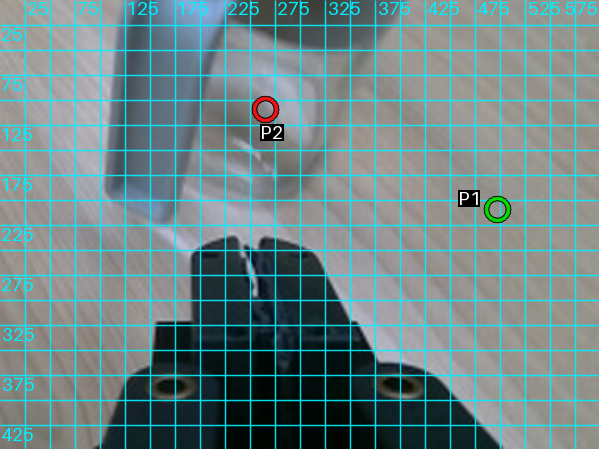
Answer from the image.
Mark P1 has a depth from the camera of 24 cm.
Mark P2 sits 23 cm from the camera.
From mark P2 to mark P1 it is 10 cm.
